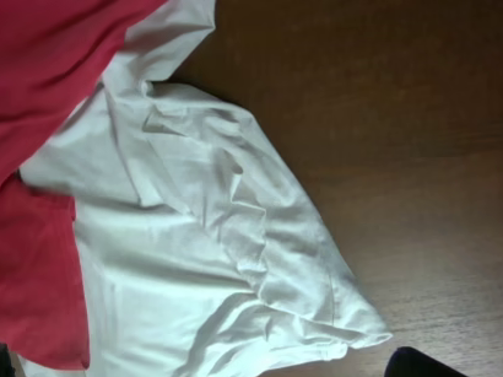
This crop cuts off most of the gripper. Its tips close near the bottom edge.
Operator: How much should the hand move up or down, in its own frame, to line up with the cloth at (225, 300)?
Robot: 158 millimetres down
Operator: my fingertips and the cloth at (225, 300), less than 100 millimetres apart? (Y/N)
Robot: N
